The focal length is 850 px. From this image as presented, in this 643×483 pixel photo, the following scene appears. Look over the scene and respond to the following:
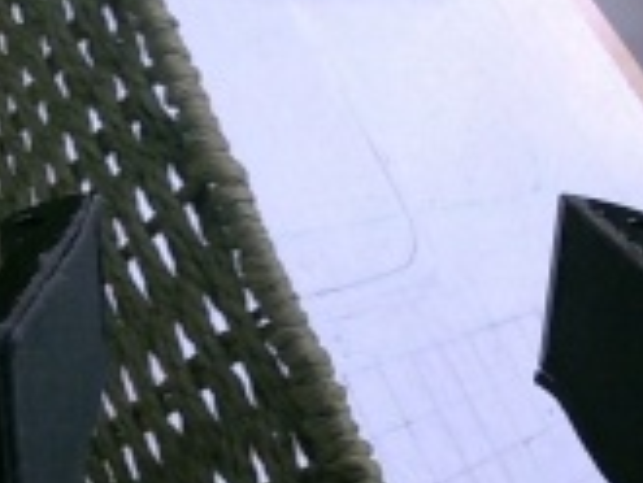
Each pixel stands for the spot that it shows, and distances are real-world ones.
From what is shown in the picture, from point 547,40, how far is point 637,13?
2.603 meters

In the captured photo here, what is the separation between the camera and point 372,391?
31.4 cm

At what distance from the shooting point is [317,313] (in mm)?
317

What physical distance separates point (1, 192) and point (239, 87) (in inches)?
6.84

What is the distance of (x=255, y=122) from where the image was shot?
35.3cm

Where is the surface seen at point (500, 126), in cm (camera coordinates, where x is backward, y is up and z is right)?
(-48.4, 6.5, 9.9)

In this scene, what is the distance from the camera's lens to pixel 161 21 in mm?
153

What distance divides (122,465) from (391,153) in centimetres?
25.9

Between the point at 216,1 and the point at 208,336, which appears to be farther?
the point at 216,1

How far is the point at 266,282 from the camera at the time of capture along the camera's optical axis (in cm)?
13.8

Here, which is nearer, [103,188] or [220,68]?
[103,188]

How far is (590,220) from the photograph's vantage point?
0.099 m

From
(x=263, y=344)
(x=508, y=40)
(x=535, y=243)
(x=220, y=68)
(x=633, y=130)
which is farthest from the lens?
(x=633, y=130)

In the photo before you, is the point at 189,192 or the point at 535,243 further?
the point at 535,243

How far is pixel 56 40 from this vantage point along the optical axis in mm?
175

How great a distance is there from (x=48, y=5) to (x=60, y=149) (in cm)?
3.1

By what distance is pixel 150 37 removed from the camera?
15.3 centimetres

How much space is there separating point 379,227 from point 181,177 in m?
0.224

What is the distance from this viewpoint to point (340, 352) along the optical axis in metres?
0.315

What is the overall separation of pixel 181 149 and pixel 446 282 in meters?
0.245

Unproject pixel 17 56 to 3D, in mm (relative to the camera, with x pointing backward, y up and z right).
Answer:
(-188, 43, -70)

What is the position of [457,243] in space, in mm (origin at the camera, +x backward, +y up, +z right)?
(-399, -1, 62)

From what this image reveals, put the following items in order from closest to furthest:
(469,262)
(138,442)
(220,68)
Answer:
(138,442)
(220,68)
(469,262)
